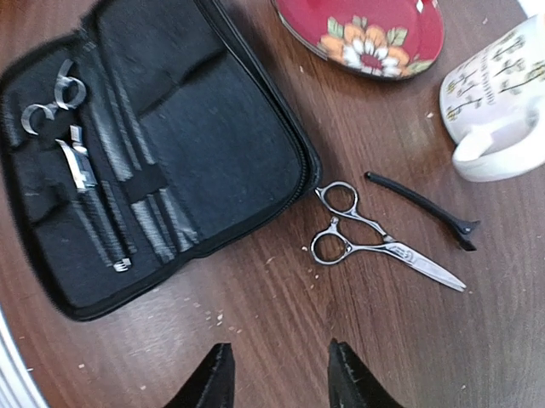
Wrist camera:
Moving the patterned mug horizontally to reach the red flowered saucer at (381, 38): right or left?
Left
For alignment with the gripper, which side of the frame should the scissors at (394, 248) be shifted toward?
Left
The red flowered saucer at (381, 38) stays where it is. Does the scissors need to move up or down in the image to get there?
Up
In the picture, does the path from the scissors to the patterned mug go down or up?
Up
